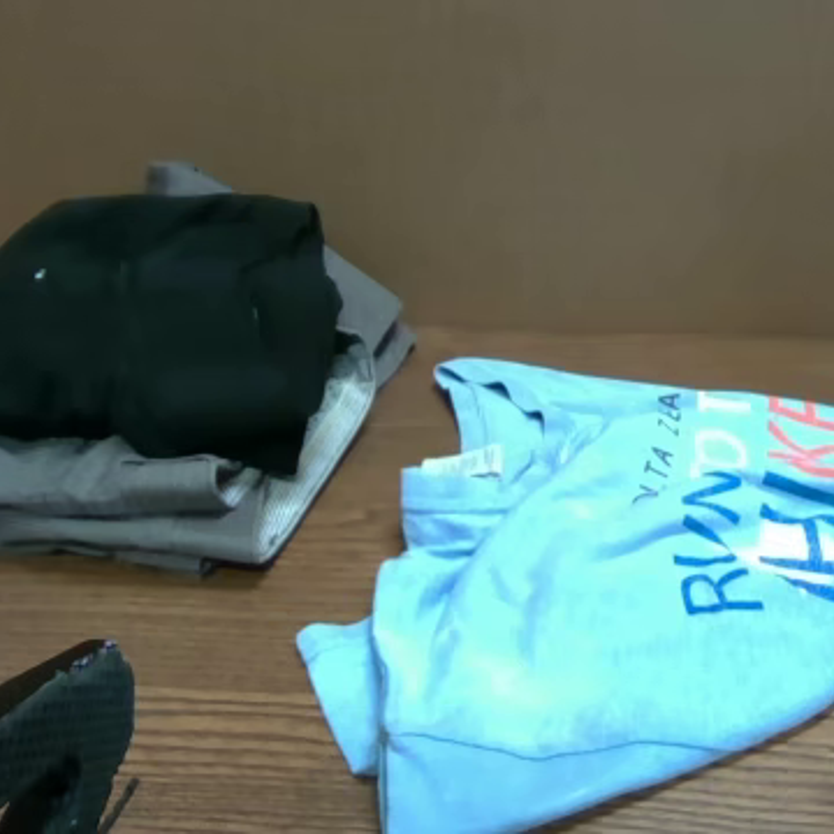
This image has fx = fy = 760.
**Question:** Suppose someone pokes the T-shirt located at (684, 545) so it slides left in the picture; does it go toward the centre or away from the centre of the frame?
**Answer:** toward the centre

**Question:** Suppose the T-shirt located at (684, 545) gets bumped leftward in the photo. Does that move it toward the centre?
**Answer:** yes

